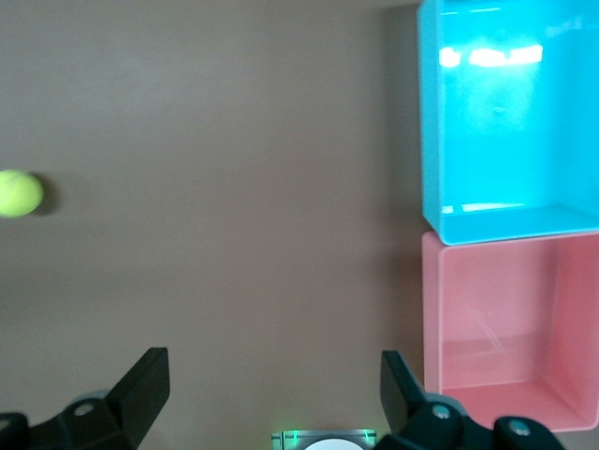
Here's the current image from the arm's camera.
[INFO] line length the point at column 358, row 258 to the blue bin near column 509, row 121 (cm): 30.3
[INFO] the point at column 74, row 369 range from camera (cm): 63.2
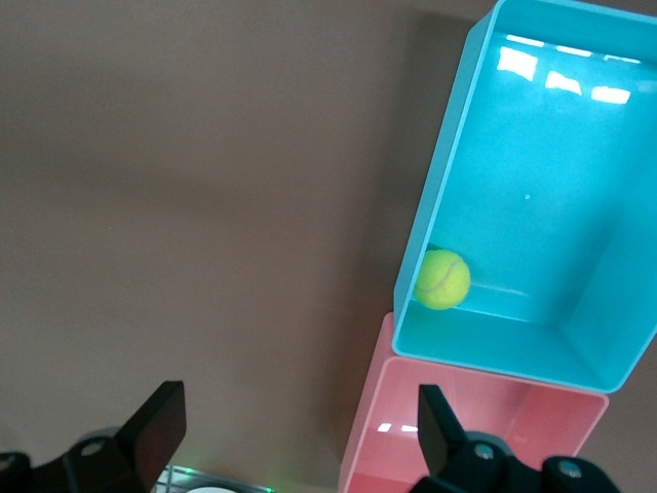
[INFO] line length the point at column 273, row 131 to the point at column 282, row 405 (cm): 37.8
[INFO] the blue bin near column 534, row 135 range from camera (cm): 40.8
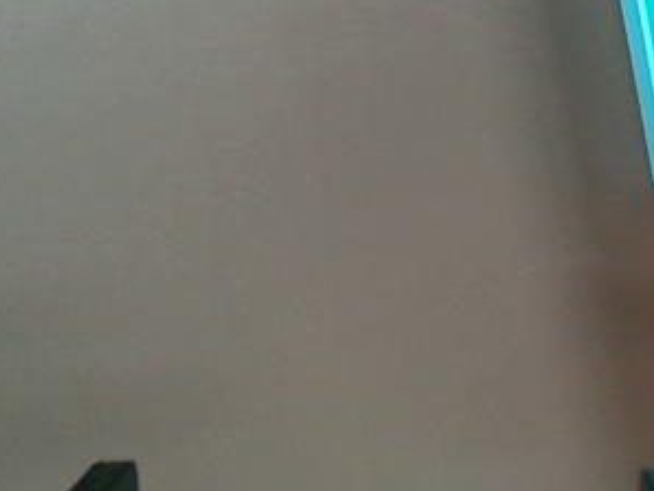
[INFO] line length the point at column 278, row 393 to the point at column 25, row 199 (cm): 22.6
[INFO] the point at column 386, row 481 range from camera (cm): 65.2
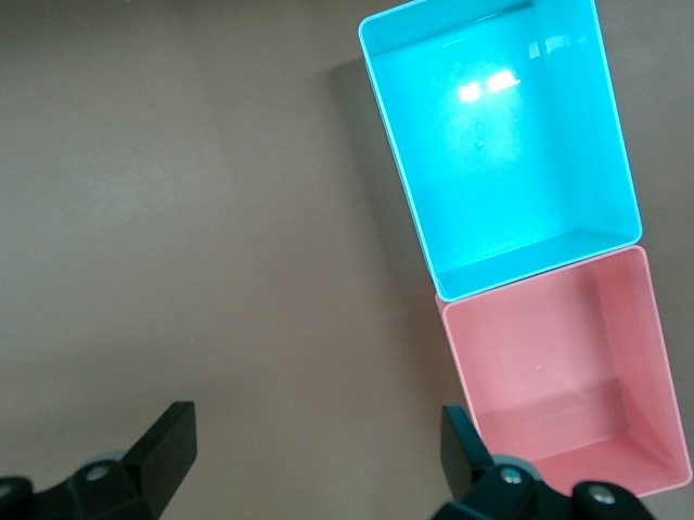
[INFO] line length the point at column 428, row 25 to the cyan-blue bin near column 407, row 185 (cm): 20.2
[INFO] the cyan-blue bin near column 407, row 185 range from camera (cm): 47.1
